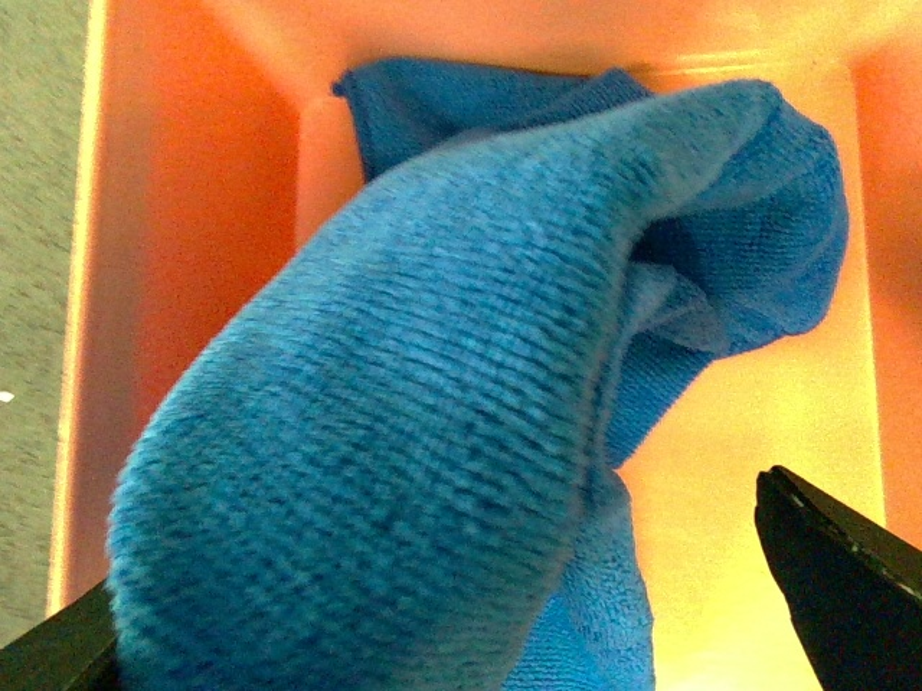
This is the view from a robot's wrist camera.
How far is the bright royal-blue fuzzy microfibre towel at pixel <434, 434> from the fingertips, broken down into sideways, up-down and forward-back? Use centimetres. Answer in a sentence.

For the jaws to reach the bright royal-blue fuzzy microfibre towel at pixel <434, 434>, they need to travel 1.1 cm to the left, 2.8 cm up and 2.2 cm back.

